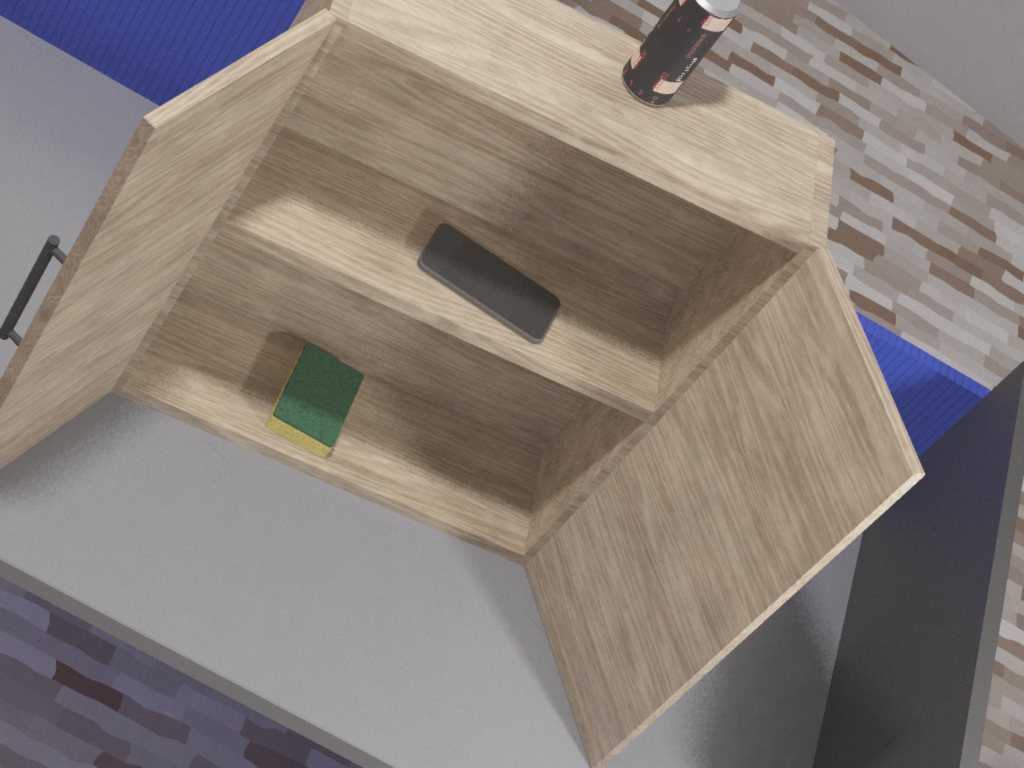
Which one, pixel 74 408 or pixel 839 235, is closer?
pixel 74 408

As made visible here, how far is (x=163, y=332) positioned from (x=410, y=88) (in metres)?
0.429

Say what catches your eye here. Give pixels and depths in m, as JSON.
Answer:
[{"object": "sponge", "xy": [315, 400], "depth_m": 2.621}, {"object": "can", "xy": [676, 47], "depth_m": 2.193}]

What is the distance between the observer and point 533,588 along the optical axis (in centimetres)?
266.7

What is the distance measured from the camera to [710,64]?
478.8 cm

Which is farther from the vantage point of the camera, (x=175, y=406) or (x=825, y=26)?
(x=825, y=26)

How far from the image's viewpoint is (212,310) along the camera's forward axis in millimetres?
2662

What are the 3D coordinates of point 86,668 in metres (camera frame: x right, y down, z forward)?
(-0.594, 0.397, 3.398)

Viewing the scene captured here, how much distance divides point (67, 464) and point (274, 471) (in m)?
0.231

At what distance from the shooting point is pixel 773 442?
90.84 inches

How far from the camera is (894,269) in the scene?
15.404 ft

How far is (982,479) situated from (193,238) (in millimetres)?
934

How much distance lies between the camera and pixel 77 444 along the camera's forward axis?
2504 mm

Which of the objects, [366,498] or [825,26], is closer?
[366,498]

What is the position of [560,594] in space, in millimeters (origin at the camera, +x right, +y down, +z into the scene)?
(52, 227, 2621)

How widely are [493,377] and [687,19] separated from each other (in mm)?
630

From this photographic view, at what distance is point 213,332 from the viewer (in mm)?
2645

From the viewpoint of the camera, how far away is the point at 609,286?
99.69 inches
